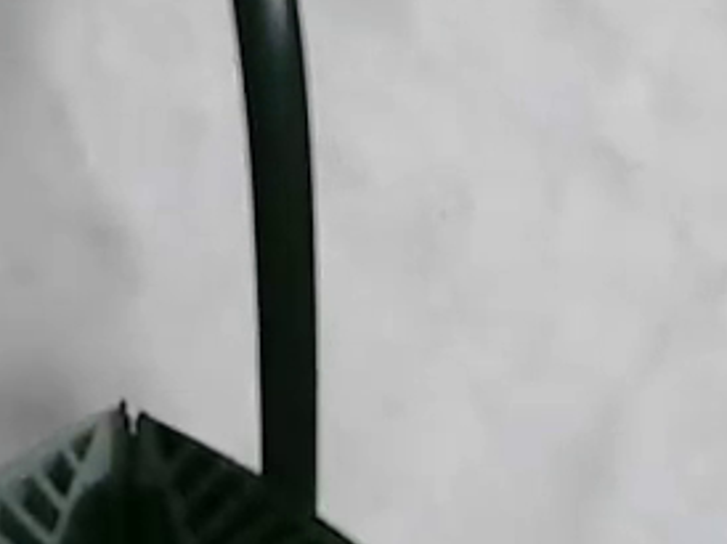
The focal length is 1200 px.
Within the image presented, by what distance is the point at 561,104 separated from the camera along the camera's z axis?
0.134 metres

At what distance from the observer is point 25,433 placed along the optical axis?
0.129 metres

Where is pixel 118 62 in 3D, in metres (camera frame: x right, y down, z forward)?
(-0.027, -0.023, 0.132)

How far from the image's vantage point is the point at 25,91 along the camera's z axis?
5.18 inches

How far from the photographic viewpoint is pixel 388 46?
134 millimetres

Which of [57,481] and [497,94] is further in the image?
[497,94]

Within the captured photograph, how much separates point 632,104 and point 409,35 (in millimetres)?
25

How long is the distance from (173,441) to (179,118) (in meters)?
0.036

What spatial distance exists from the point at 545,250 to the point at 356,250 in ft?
0.065

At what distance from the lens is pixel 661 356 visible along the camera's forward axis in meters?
0.133

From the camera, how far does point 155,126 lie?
5.19 inches

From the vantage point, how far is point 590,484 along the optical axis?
0.432ft

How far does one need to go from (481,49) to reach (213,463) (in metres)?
0.054

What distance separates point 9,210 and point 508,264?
0.180ft

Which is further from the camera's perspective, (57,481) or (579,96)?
(579,96)

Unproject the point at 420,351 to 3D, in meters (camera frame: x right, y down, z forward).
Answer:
(0.006, 0.008, 0.132)

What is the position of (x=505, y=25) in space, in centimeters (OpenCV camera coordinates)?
(1.5, -2.7, 13.4)

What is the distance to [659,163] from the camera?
13.4 centimetres

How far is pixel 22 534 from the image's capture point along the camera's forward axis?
0.104m

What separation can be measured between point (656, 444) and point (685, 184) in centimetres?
2.7
